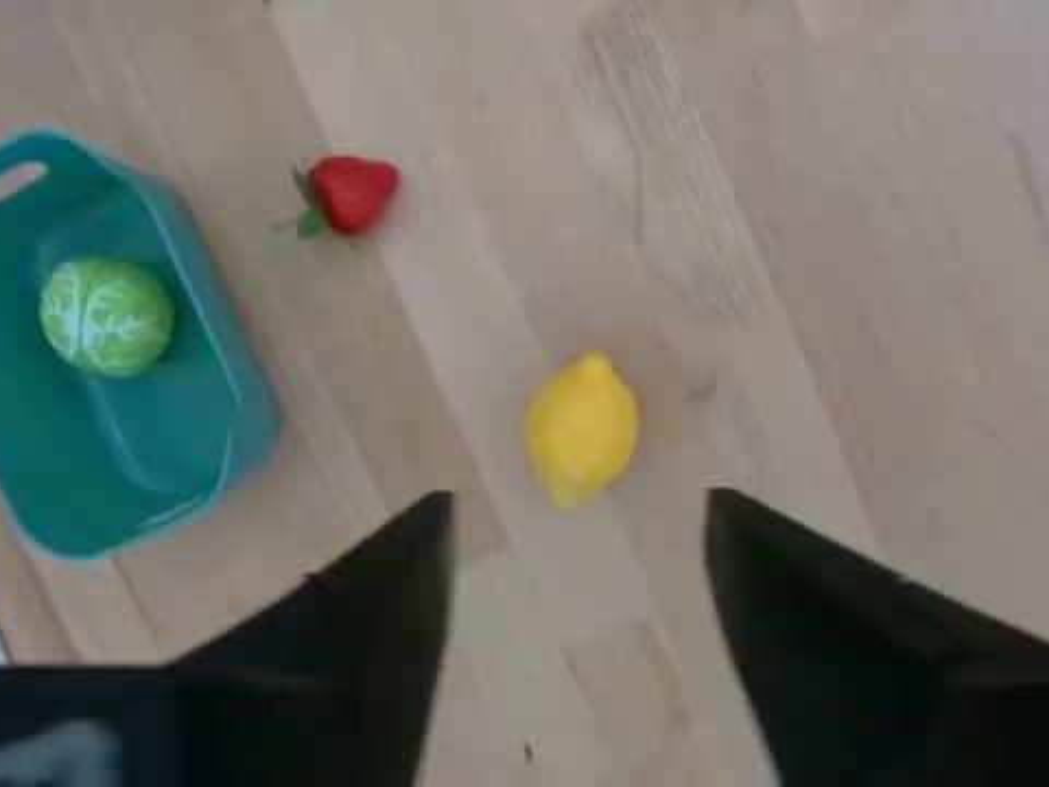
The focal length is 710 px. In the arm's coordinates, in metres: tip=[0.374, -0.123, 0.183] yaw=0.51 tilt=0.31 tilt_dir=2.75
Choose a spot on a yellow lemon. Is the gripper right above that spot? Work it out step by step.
Yellow lemon: at (582, 416)
Where the gripper would land: (621, 397)
Error right in the picture ≈ -0.014 m
Error up in the picture ≈ -0.007 m
Picture right, in the arm's axes = (cos(yaw), sin(yaw)) = (cos(0.51), sin(0.51)) = (0.873, 0.488)
Picture up, in the arm's axes = (-sin(yaw), cos(yaw)) = (-0.488, 0.873)
Move = error right * picture right + error up * picture up = -0.014 * (0.873, 0.488) + (-0.007) * (-0.488, 0.873) = (-0.009, -0.013) m
Goal = tip + move = (0.374, -0.123) + (-0.009, -0.013) = (0.365, -0.136) m
Distance to move = sqrt((-0.009)^2 + (-0.013)^2) = 0.016 m
Lined up (within 0.02 m)? 0.016 < 0.02, so yes
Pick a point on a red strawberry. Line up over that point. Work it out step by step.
Red strawberry: at (348, 184)
Where the gripper would land: (621, 397)
Error right in the picture ≈ -0.106 m
Error up in the picture ≈ 0.080 m
Picture right, in the arm's axes = (cos(yaw), sin(yaw)) = (cos(0.51), sin(0.51)) = (0.873, 0.488)
Picture up, in the arm's axes = (-sin(yaw), cos(yaw)) = (-0.488, 0.873)
Move = error right * picture right + error up * picture up = -0.106 * (0.873, 0.488) + 0.080 * (-0.488, 0.873) = (-0.132, 0.018) m
Goal = tip + move = (0.374, -0.123) + (-0.132, 0.018) = (0.242, -0.105) m
Distance to move = sqrt((-0.132)^2 + 0.018^2) = 0.133 m
Lined up before the move (within 0.02 m)? 0.133 >= 0.02, so no
